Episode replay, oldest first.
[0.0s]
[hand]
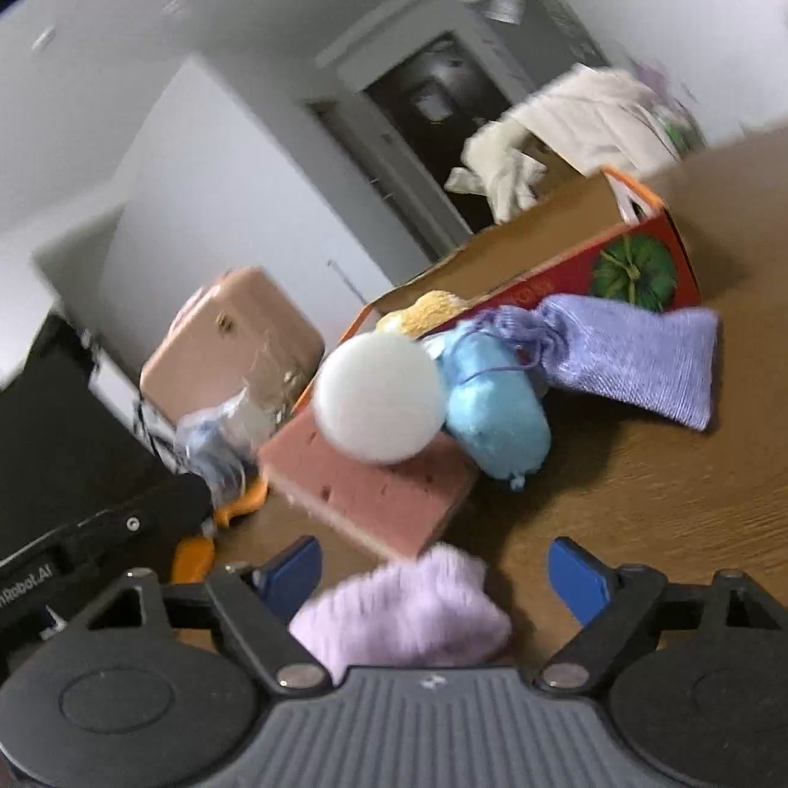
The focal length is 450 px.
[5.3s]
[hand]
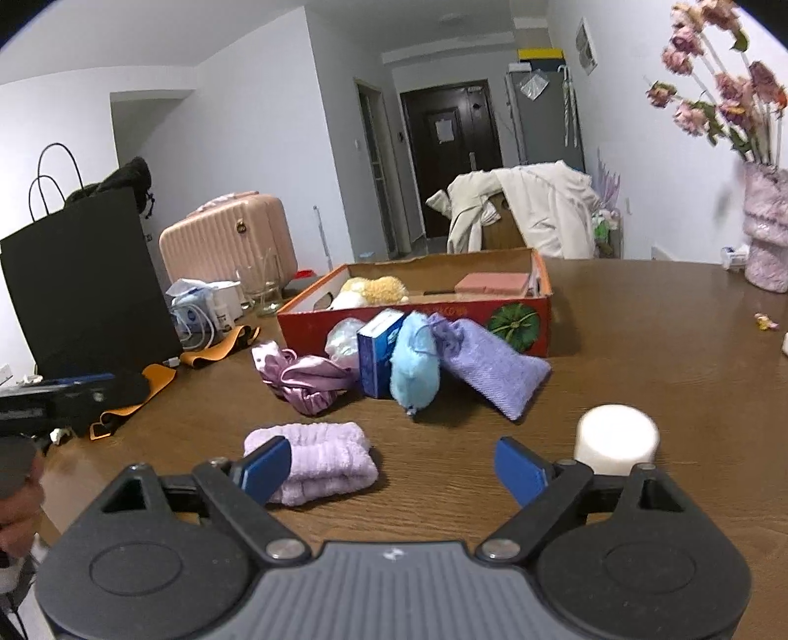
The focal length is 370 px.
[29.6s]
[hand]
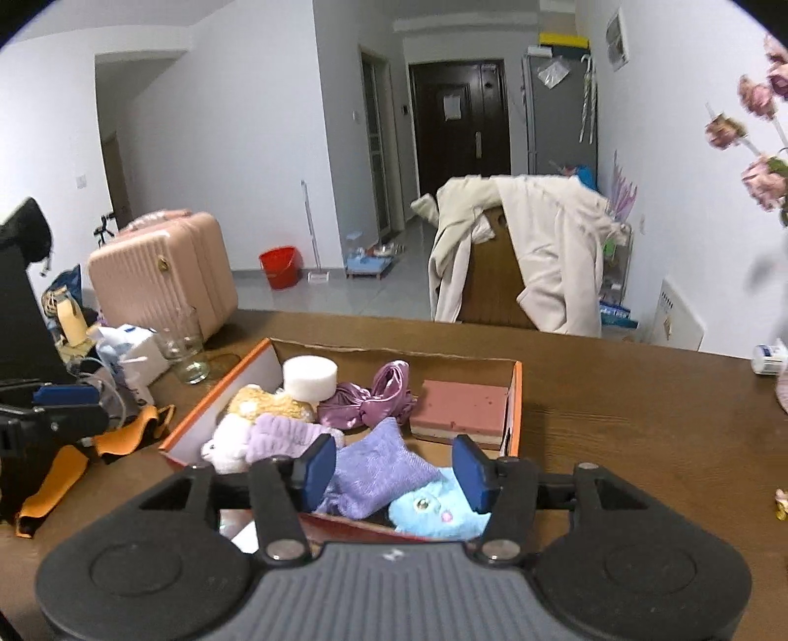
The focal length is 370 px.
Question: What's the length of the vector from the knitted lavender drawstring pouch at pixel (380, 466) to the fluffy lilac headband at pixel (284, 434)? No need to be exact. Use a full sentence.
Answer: The estimated distance from the fluffy lilac headband at pixel (284, 434) to the knitted lavender drawstring pouch at pixel (380, 466) is 11 centimetres.

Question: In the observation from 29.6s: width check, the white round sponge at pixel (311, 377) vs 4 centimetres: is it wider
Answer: Yes.

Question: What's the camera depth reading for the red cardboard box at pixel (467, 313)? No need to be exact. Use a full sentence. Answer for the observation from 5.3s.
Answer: The distance between the lens and the red cardboard box at pixel (467, 313) is 37 centimetres.

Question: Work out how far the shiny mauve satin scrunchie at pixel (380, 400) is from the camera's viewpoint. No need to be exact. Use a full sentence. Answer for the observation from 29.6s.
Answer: Relative to the camera, the shiny mauve satin scrunchie at pixel (380, 400) sits at a depth of 38 centimetres.

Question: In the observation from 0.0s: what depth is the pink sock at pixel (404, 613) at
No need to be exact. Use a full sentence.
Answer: Relative to the camera, the pink sock at pixel (404, 613) sits at a depth of 18 centimetres.

